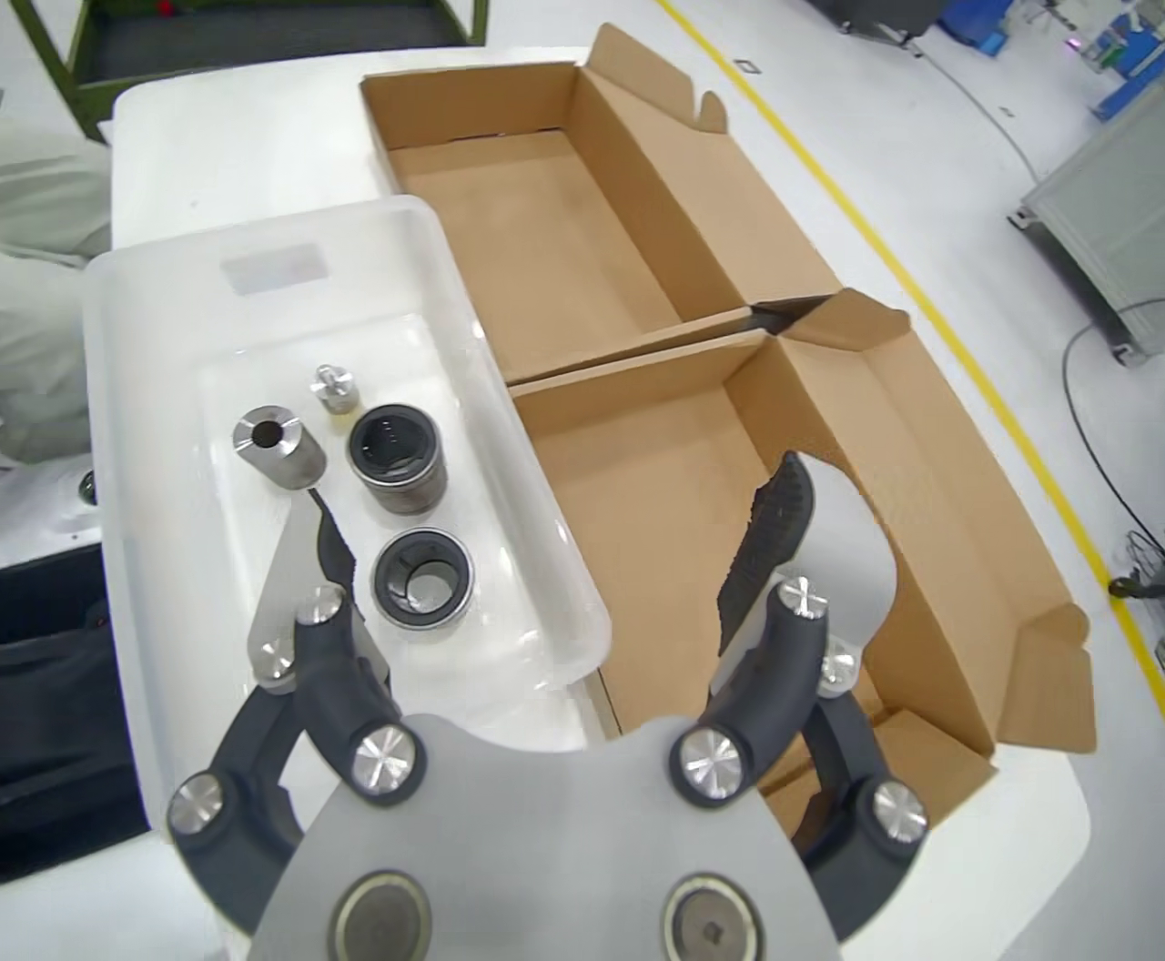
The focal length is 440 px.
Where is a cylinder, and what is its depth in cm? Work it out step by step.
Pixel: (273, 439)
Edges: (243, 417), (321, 476)
Apparent size = sqrt((321 - 243)**2 + (476 - 417)**2) = 98 px
Physical size ~ 5.9 cm
Distance = focal length * physical size / apparent size = 440 * 5.9 / 98 = 26.5 cm
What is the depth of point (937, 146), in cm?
212.9
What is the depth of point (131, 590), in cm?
18.5
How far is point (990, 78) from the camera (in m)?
3.014
